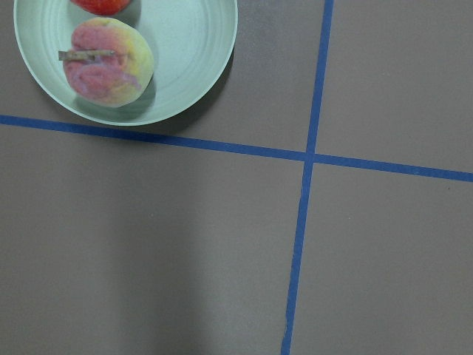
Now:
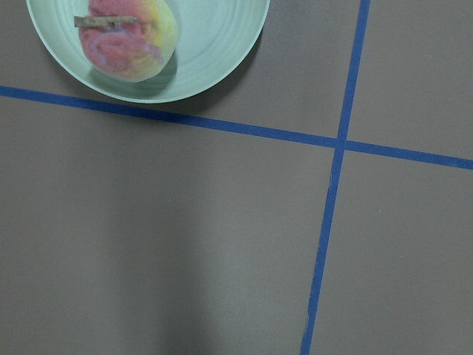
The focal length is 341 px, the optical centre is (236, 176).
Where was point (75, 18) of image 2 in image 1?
[59, 52]
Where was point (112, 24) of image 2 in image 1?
[93, 56]
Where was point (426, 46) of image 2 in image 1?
[384, 65]
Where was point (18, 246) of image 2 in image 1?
[11, 263]
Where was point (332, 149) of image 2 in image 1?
[302, 162]
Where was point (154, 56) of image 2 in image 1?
[132, 84]
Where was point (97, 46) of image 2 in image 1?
[80, 76]
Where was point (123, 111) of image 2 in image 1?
[107, 133]
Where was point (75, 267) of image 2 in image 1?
[64, 281]
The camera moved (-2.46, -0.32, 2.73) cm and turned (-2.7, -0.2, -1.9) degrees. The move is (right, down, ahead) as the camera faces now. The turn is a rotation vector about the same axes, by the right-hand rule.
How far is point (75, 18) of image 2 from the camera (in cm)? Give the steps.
Match in image 1: (59, 52)
Lens distortion: small
Without the rotation = (59, 52) rotated by (2.7, 0.2, 1.9) degrees = (62, 28)
Parallax in x = 62 - 75 = -13 px
Pixels from centre = 62 - 236 = -174 px
Depth = (focal length * move right - pixels from centre * move ahead) / parallax = (341 * (-2.46) - (-174) * 2.73) / (-13) = (-838.86 - (-475.02)) / (-13) = -363.84 / (-13) = 28.0 cm
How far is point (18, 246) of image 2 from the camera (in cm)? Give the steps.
Match in image 1: (11, 263)
Lens distortion: small
Without the rotation = (11, 263) rotated by (2.7, 0.2, 1.9) degrees = (13, 239)
Parallax in y = 239 - 246 = -7 px, too small to triangulate
Depth by eye ≈ 35.6 cm
